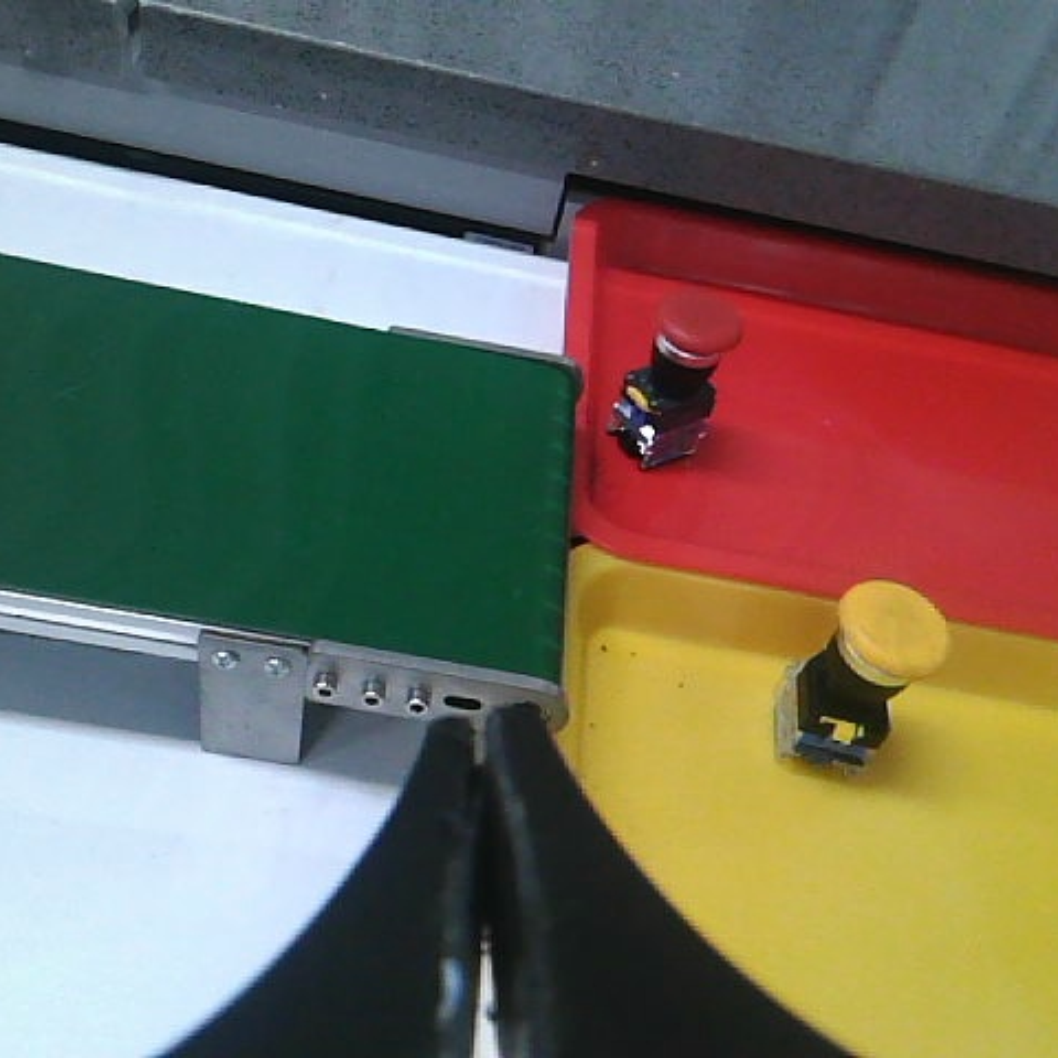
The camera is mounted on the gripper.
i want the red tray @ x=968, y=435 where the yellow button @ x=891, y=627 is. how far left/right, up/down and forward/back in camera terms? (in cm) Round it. 11 centimetres left, 8 centimetres down, 19 centimetres back
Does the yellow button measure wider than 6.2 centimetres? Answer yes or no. no
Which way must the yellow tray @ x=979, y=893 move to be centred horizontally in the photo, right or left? left
